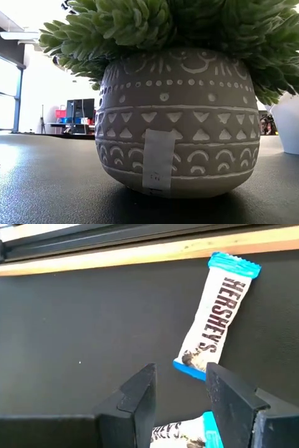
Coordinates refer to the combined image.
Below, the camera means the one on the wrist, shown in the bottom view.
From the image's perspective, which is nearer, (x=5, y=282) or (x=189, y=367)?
(x=189, y=367)

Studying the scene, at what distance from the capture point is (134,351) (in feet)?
0.60

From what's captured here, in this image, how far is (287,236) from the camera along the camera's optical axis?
11.7 cm

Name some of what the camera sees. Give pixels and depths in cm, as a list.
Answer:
- farther-off candy [215, 317]: 13.3 cm
- blue-and-white candy [176, 429]: 15.3 cm

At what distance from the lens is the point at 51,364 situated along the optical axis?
24.4 cm

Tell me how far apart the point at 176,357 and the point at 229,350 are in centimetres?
4.2

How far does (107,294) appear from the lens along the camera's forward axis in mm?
195

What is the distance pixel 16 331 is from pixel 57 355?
0.266 ft

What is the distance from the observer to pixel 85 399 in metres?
0.22

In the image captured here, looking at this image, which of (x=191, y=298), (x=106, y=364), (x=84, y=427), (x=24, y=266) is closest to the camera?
(x=84, y=427)

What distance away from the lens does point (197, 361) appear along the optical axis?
0.459 ft

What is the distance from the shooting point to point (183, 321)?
0.519ft

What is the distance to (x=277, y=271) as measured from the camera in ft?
0.40

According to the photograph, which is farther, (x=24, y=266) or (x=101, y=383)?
(x=24, y=266)

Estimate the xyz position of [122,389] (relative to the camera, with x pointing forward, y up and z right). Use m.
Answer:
(0.073, -0.019, -0.009)

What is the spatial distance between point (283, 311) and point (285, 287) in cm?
1.5

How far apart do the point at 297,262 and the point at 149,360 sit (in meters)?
0.13

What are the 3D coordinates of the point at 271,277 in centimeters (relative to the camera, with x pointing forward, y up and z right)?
(12.5, 3.8, 8.0)
